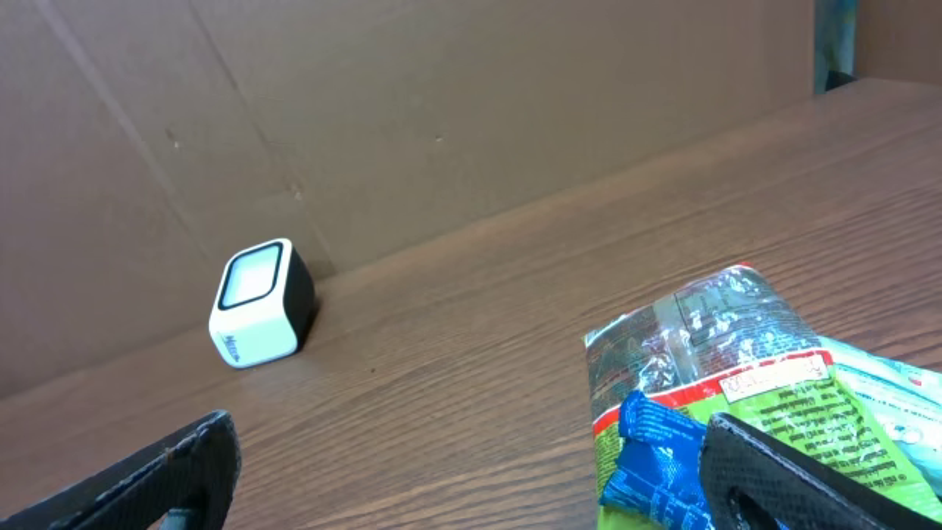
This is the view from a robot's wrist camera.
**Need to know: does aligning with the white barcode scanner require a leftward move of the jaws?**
Yes

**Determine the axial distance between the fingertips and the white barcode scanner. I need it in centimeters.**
34.5 cm

